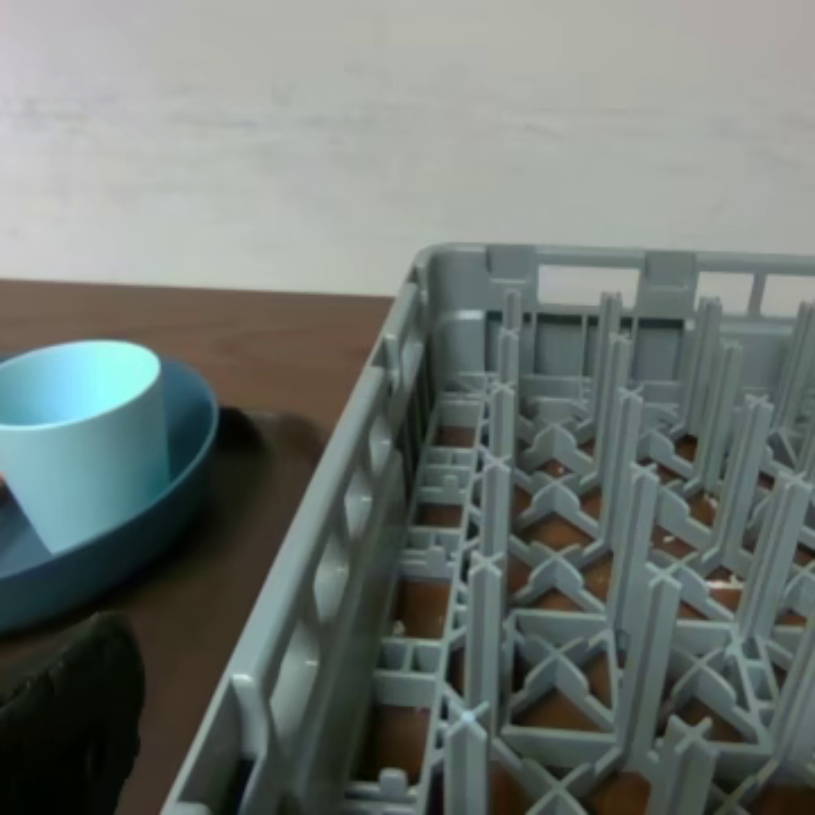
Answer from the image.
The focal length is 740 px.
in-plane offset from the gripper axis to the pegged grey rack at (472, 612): Left 4 millimetres, down 94 millimetres.
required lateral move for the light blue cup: Left.
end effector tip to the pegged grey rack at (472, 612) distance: 155 millimetres.
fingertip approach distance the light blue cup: 176 millimetres.
